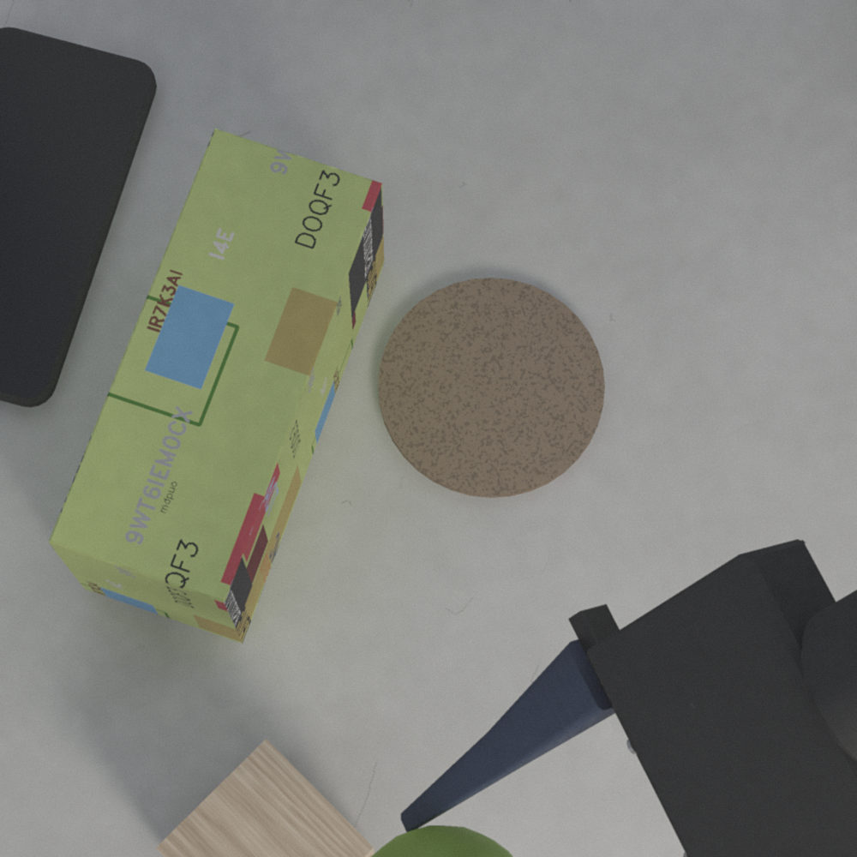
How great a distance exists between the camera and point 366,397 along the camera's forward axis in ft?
2.738

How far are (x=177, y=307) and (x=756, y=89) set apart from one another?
274 millimetres

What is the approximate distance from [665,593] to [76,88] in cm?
31.5

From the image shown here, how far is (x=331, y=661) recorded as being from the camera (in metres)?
0.807

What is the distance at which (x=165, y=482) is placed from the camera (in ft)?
2.409

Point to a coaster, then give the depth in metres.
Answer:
(491, 387), 0.832 metres

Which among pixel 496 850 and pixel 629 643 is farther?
pixel 496 850

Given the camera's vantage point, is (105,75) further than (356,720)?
Yes

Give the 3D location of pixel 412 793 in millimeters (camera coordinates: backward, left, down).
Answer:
(-794, 6, 138)

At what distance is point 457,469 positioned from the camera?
0.823 metres

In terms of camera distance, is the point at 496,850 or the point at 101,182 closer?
the point at 496,850

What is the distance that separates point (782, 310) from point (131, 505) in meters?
0.281

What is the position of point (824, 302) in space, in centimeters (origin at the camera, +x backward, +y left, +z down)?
(-84.7, -16.0, -5.1)

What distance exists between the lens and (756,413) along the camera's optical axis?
0.835m

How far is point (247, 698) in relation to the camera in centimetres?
80.3

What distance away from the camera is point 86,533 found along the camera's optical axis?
0.729m

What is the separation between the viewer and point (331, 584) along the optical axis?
0.815 m
